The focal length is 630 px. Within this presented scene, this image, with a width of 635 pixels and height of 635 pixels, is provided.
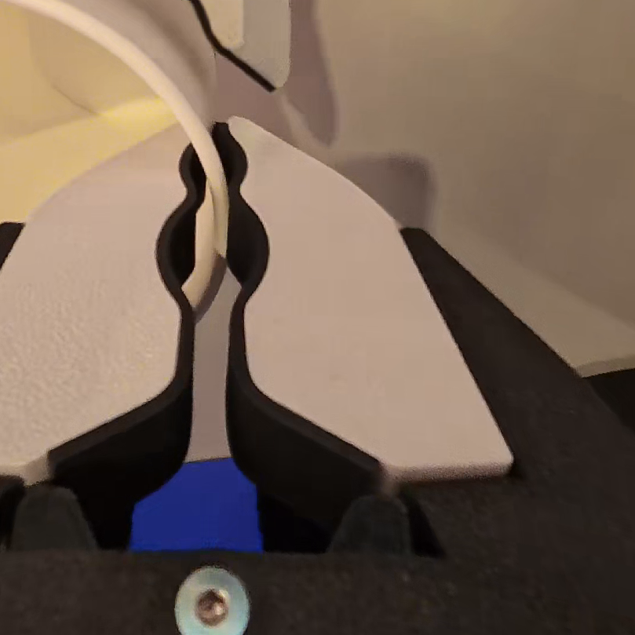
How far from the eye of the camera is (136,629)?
5.4cm

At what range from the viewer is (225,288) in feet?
1.243

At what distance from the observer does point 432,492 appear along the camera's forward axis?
2.78 inches

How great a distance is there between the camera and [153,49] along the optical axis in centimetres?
9.6

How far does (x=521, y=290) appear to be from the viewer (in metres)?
0.355

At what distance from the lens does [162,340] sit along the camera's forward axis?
7.8cm
